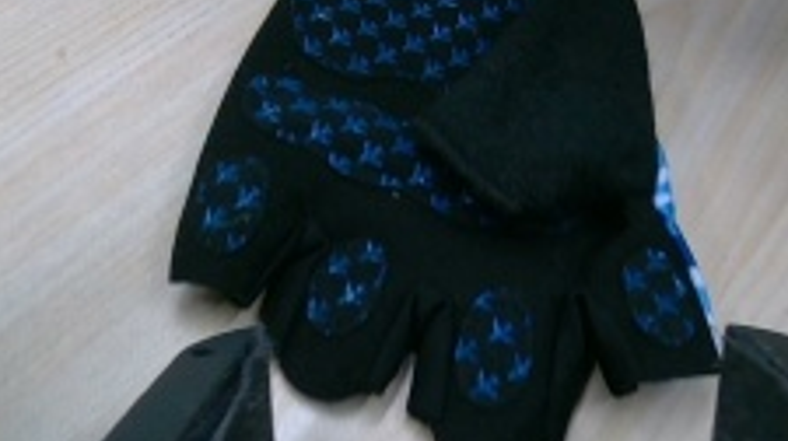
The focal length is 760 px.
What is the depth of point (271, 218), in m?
0.12
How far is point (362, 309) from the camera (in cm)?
12.2
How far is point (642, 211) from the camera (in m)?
0.13
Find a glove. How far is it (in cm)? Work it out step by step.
Location: (429, 173)
Endpoints: (244, 64), (695, 289)
Size in pixels = sqrt((695 - 244)^2 + (289 - 64)^2) = 504 px
Actual size: about 9.0 cm
Depth = focal length * actual size / size in pixels = 760 * 9.0 / 504 = 13.6 cm
